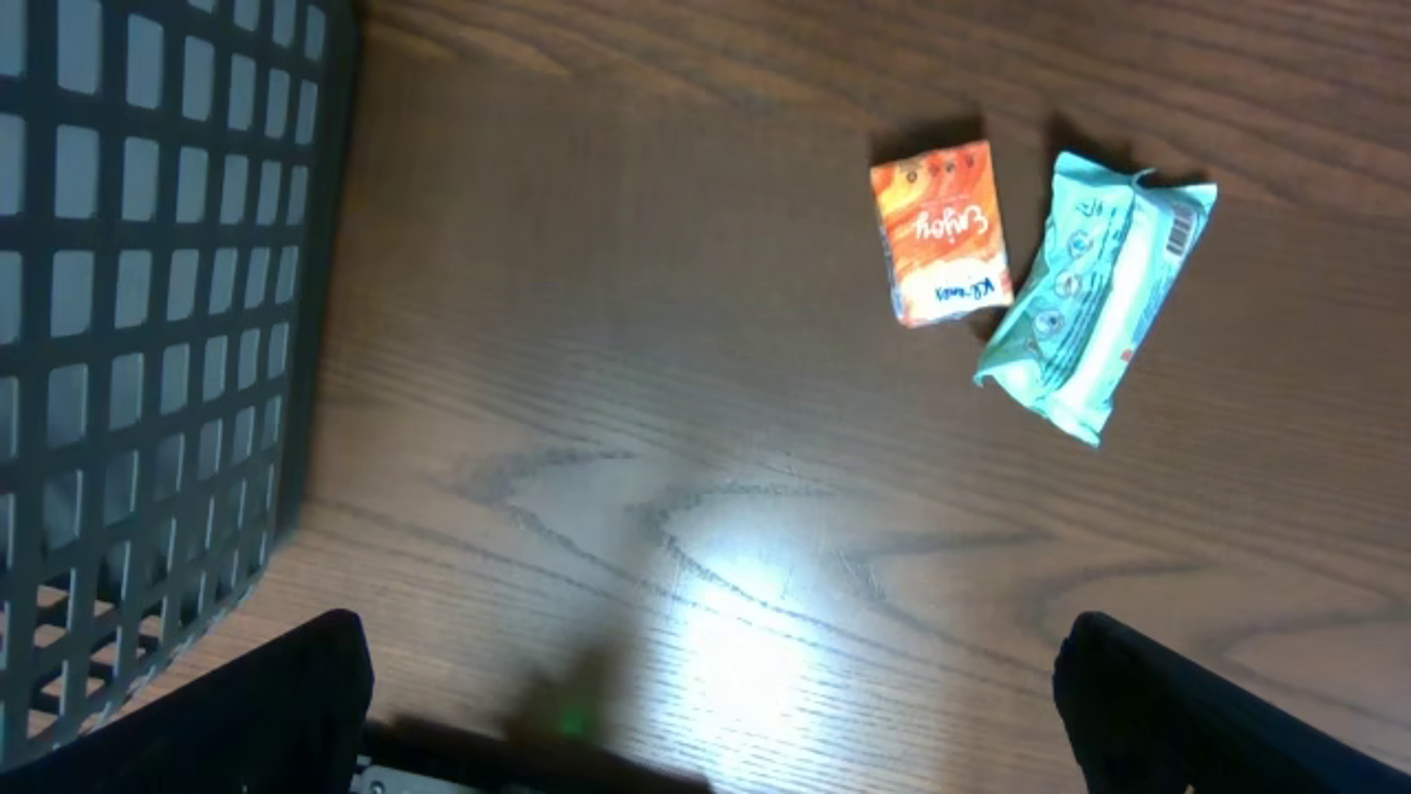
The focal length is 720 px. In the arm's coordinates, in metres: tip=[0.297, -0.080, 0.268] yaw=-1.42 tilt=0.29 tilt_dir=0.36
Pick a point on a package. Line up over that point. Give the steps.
Package: at (1125, 228)
Spot straight below the gripper: (743, 371)
Error right in the image: about 0.171 m
Error up in the image: about 0.071 m
Image right, in the arm's axes = (cos(yaw), sin(yaw)) = (cos(-1.42), sin(-1.42)) = (0.150, -0.989)
Image up, in the arm's axes = (-sin(yaw), cos(yaw)) = (0.989, 0.150)
Move = error right * image right + error up * image up = 0.171 * (0.150, -0.989) + 0.071 * (0.989, 0.150) = (0.096, -0.158) m
New position = tip + move = (0.297, -0.080) + (0.096, -0.158) = (0.393, -0.238) m
Distance to move = sqrt(0.096^2 + (-0.158)^2) = 0.185 m
Lined up to begin with (within 0.02 m)? 0.185 >= 0.02, so no
